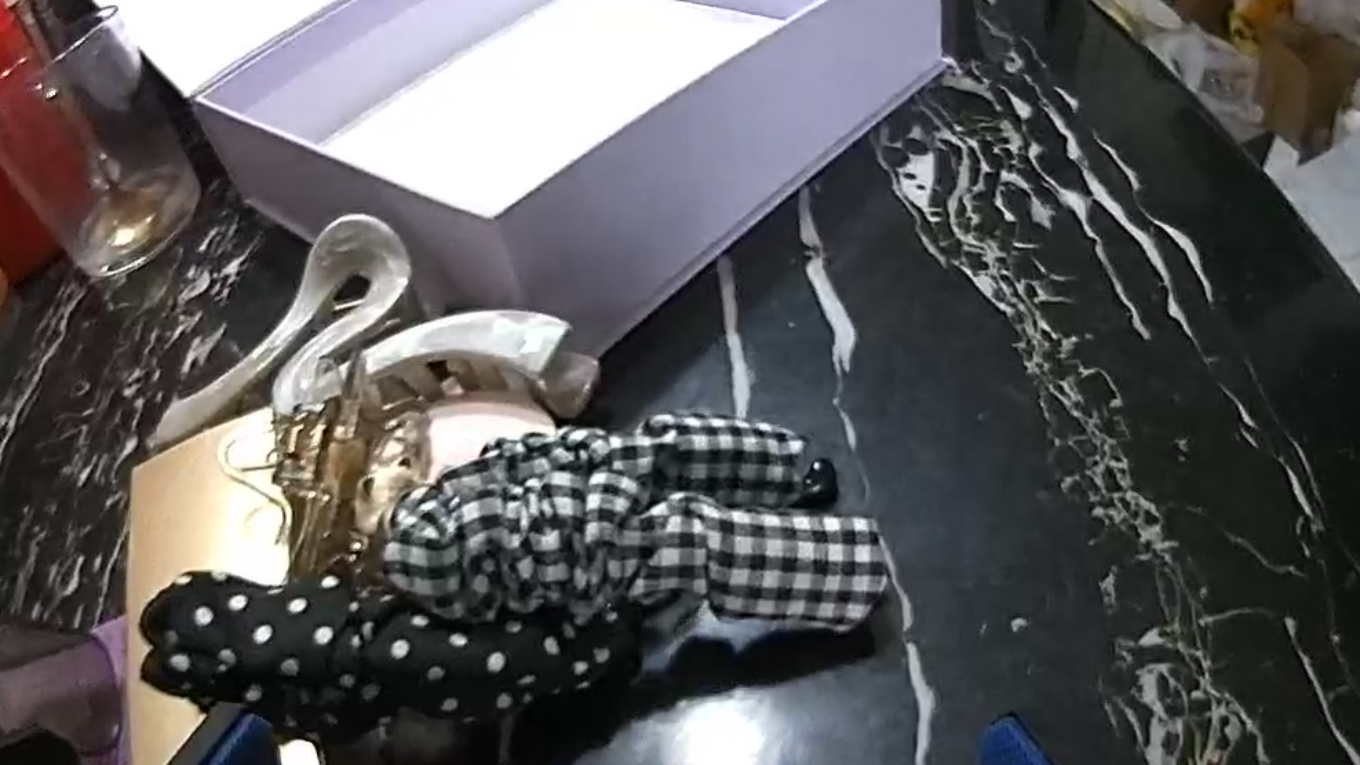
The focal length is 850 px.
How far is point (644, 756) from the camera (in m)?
0.17
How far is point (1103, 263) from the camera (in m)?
0.22
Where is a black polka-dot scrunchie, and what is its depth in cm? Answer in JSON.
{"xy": [321, 654], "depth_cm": 13.6}
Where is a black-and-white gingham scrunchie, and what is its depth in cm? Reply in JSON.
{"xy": [582, 523], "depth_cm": 15.1}
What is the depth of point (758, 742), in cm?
16.3
